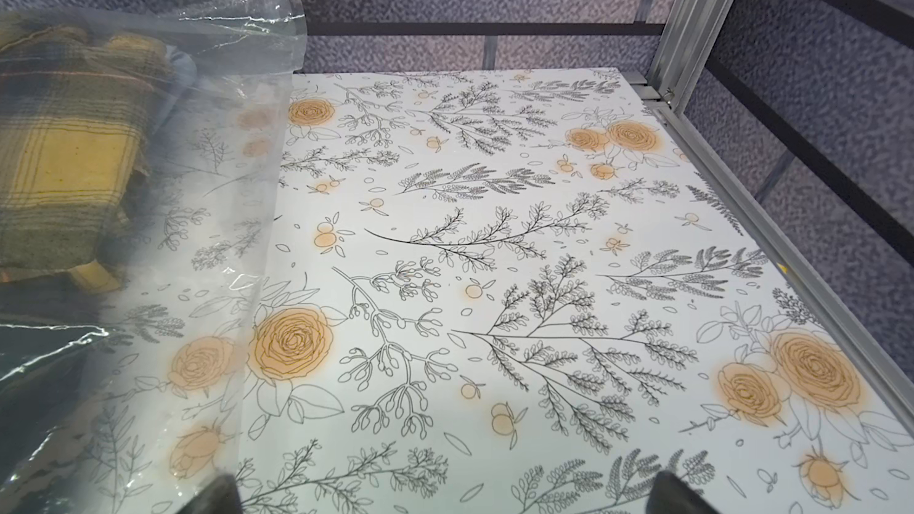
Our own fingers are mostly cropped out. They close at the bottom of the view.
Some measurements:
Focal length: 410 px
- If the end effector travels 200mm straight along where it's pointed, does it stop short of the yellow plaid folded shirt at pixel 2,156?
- no
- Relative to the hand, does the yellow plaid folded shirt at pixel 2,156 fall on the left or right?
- left
